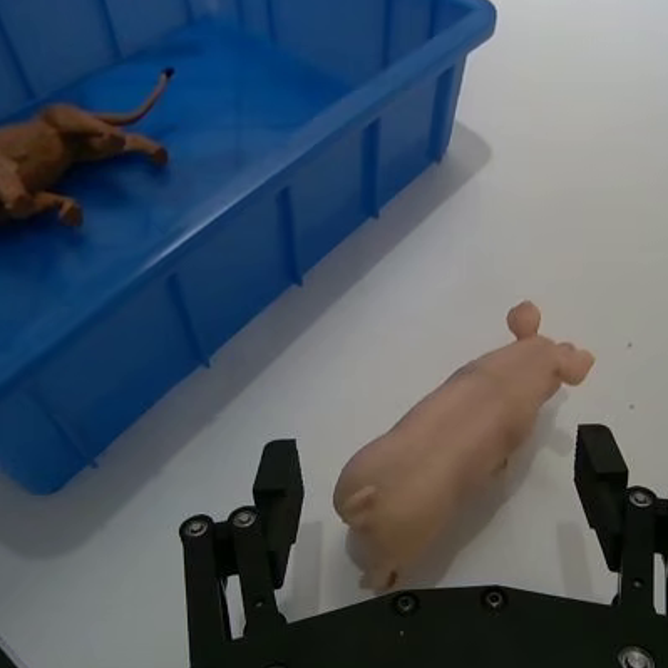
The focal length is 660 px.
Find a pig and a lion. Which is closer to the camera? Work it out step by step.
Pig: at (464, 424), depth: about 17.7 cm
Lion: at (12, 166), depth: about 23.6 cm
Compare the depths: 17.7 < 23.6
Closer to the camera: pig
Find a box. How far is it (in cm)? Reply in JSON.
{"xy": [464, 22], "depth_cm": 25.0}
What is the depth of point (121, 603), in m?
0.183
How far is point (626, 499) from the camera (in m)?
0.148
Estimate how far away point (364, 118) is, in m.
0.217
